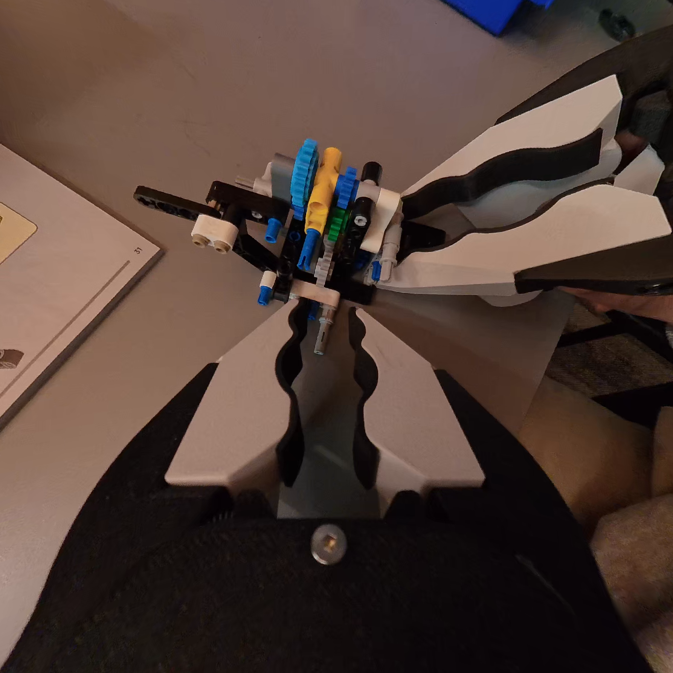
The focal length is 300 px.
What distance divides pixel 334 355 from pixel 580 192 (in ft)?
0.371

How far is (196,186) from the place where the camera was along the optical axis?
0.516 ft

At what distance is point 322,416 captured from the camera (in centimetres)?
14.3

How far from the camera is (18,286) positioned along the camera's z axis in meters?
0.129

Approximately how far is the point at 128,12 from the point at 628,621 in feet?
1.296

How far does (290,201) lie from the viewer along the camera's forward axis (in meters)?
0.118

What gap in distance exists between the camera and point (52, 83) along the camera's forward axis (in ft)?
0.510

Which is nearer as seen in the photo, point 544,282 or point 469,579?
point 469,579

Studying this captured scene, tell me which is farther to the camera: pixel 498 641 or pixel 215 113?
pixel 215 113

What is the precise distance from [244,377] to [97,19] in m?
0.231

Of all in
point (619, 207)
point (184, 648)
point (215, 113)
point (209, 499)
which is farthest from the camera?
point (215, 113)

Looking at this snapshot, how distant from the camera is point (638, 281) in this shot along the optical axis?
92 millimetres

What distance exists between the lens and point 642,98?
0.106 meters

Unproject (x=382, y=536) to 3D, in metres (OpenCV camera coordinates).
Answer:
(0.008, 0.034, 0.051)

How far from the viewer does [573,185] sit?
0.136 metres

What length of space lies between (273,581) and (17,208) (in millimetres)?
188

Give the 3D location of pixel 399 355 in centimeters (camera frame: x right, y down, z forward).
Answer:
(2.1, 0.6, 10.0)

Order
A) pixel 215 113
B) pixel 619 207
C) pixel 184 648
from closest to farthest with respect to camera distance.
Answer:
pixel 184 648, pixel 619 207, pixel 215 113

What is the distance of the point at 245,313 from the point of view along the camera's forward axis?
0.147 meters

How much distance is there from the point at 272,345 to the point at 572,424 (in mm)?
215

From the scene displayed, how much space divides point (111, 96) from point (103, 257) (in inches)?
3.72

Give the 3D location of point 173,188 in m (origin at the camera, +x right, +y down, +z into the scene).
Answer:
(-0.084, -0.076, 0.155)

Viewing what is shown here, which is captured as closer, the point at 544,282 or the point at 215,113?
the point at 544,282
